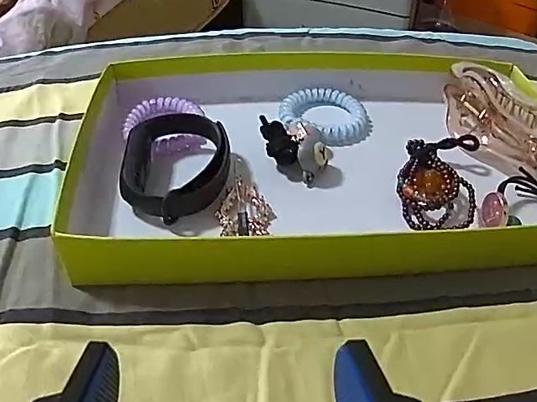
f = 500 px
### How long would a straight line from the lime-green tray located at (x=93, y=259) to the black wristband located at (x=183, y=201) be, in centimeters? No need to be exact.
5 cm.

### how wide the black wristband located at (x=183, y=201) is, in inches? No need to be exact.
2 in.

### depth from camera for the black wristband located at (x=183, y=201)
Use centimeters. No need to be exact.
24 cm.

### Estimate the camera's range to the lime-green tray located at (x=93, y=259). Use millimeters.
208 mm.

